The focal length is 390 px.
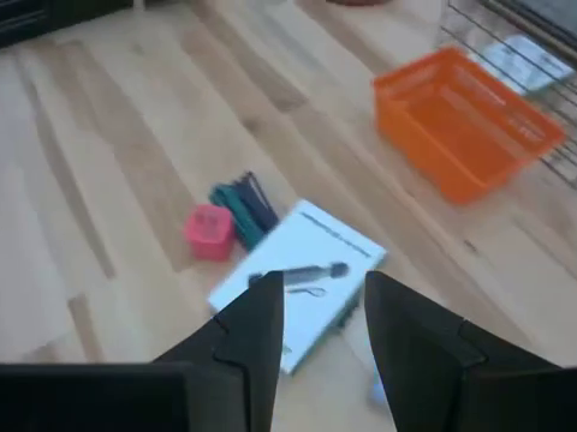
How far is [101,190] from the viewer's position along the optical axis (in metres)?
0.38

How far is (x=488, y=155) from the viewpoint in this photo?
40.0 centimetres

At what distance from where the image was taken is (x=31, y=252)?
34.1 cm

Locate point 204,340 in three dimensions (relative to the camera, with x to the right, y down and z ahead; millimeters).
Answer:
(-14, 21, 66)

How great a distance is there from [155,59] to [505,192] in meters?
0.42

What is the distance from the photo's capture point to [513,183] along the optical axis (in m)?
0.39

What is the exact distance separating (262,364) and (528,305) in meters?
0.33

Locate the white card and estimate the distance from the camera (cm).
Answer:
(297, 285), 28.9 cm

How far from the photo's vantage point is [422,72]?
16.08 inches

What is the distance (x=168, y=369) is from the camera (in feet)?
0.12

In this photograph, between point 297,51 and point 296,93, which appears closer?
point 296,93

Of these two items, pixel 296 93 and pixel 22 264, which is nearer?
pixel 22 264

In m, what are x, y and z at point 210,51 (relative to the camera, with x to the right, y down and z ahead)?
(-0.097, -0.207, 0.489)

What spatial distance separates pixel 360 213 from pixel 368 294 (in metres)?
0.27

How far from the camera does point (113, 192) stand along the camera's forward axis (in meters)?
0.38

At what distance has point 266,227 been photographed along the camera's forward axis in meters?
0.34

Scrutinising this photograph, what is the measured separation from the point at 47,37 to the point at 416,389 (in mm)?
603

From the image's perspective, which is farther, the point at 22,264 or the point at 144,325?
the point at 22,264
